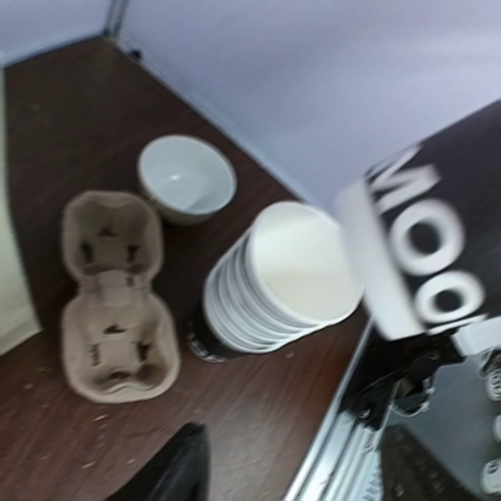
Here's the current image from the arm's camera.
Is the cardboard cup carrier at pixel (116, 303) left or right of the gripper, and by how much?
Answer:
6.6 inches to the left
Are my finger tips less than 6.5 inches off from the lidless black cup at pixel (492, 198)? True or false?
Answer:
true
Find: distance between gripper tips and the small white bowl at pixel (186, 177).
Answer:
15.5 inches
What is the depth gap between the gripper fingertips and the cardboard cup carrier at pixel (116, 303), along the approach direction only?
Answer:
7.5 inches
